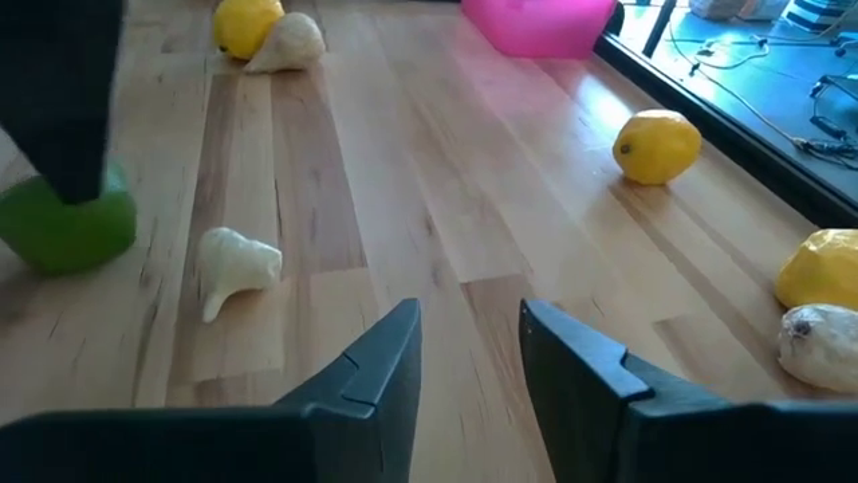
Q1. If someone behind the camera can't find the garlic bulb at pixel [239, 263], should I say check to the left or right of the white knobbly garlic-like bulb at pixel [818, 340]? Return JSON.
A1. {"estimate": "left"}

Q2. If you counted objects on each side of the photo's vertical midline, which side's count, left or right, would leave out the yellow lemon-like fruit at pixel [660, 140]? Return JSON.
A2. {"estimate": "left"}

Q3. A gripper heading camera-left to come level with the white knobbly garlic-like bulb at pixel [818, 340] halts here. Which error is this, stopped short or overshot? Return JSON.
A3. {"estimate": "overshot"}

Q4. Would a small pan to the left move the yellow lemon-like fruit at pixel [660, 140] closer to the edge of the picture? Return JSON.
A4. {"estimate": "yes"}

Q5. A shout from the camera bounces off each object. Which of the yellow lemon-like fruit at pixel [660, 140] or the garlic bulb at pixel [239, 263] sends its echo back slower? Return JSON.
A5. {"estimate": "the yellow lemon-like fruit"}

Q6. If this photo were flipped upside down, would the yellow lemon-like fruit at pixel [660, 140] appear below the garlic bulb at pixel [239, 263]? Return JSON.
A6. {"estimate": "yes"}

